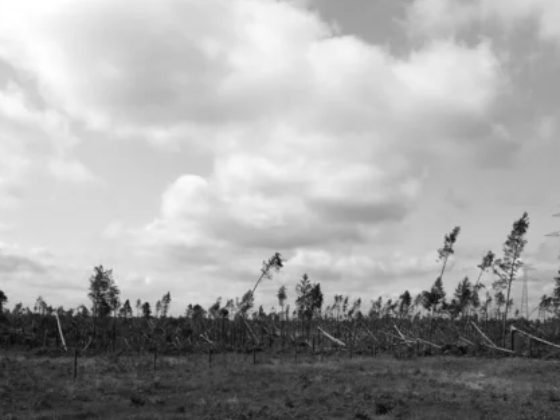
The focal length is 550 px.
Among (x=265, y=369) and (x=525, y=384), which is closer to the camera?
(x=525, y=384)

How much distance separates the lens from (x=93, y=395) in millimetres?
31219

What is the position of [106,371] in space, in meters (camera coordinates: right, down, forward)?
(-13.84, 12.94, 44.64)

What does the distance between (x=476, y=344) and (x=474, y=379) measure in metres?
23.9

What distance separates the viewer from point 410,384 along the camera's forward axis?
3622 cm

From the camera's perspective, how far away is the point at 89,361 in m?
54.5

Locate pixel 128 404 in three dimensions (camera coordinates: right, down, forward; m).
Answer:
(-7.71, 9.94, 28.35)

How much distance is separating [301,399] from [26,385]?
16.7 metres

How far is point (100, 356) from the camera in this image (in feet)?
211

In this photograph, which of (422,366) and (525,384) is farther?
(422,366)

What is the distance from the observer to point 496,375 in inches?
1637

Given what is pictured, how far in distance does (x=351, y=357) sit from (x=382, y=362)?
9.74m

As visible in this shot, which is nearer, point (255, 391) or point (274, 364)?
point (255, 391)

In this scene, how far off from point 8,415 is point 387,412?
17133mm

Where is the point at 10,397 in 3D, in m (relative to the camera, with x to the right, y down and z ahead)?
(-14.07, 9.83, 29.35)

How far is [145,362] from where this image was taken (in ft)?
170

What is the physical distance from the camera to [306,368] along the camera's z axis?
158ft

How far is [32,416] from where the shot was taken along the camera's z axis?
2478 centimetres

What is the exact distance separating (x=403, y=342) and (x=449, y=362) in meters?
25.2

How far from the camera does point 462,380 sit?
39.5 meters

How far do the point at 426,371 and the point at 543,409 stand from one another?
1962cm

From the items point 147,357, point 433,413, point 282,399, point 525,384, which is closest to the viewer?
point 433,413

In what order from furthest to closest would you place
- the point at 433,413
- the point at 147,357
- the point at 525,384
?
1. the point at 147,357
2. the point at 525,384
3. the point at 433,413
